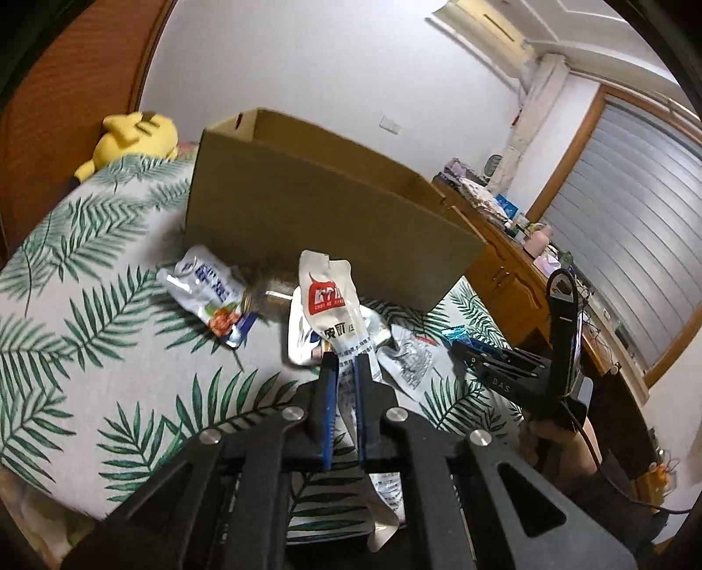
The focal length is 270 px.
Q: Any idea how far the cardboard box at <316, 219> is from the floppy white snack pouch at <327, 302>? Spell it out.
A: One hundred twenty-five millimetres
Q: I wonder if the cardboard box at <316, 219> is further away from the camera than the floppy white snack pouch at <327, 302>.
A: Yes
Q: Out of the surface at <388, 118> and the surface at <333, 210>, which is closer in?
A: The surface at <333, 210>
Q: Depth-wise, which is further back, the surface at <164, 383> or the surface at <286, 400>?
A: The surface at <286, 400>
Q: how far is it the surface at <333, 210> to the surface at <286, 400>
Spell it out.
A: One hundred fifty-eight millimetres
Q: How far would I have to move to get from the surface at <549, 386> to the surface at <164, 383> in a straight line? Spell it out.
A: Three hundred six millimetres
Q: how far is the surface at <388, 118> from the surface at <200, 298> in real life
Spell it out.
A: Two thousand ninety-three millimetres
